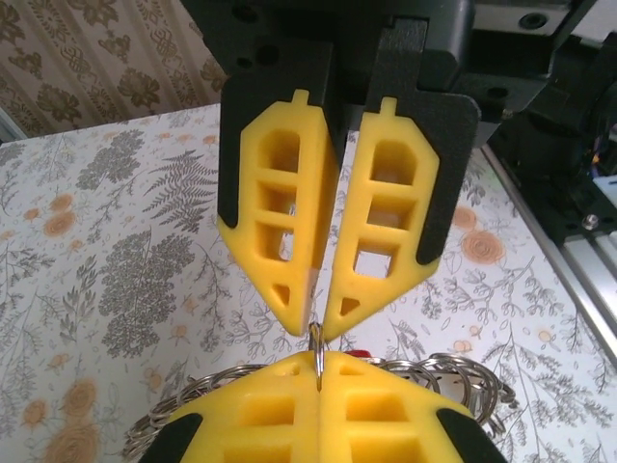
Need depth of the aluminium rail located at (578, 261) from the camera. Use metres. Digits only.
0.344
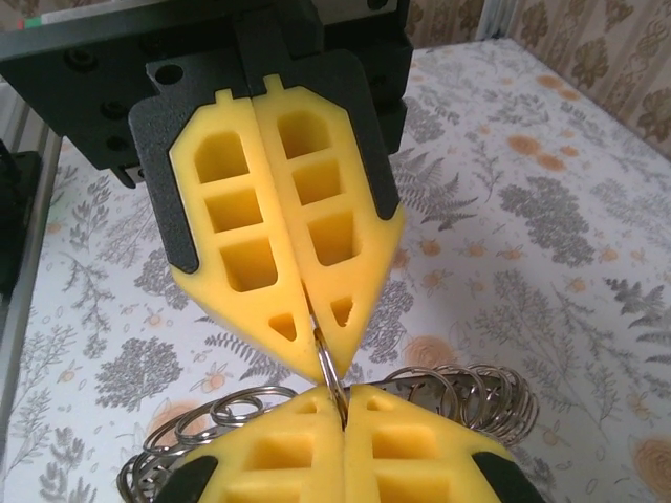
Need depth of the surface at (356, 419) from the camera. Use metres. Digits only.
0.073
